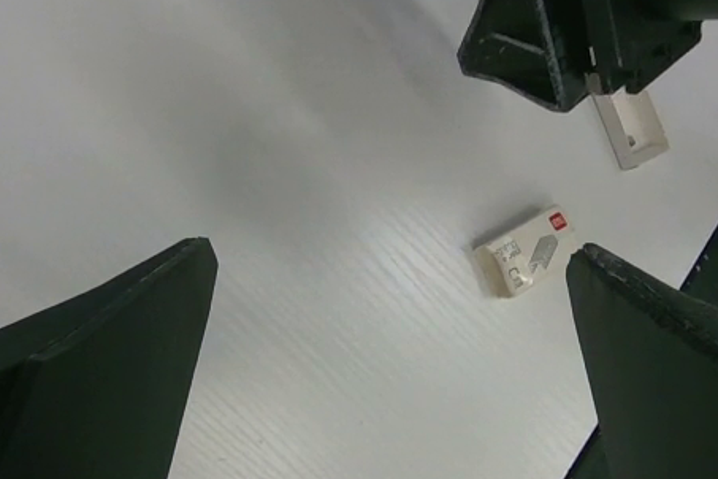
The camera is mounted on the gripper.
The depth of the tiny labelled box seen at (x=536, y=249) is 323 millimetres.
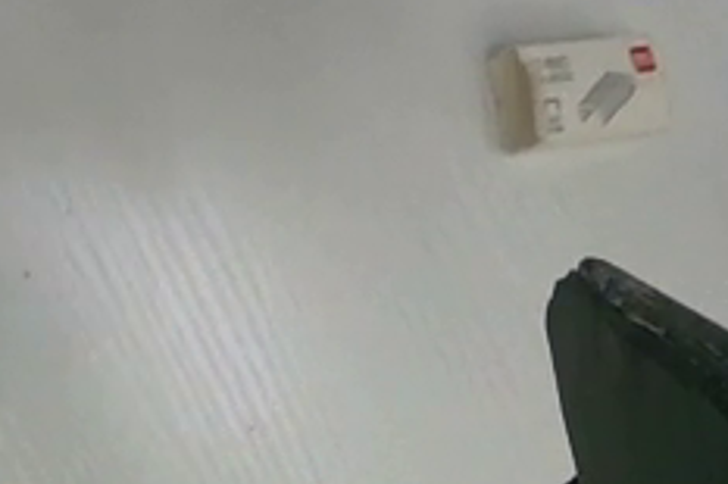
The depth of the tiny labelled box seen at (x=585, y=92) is 359 millimetres.
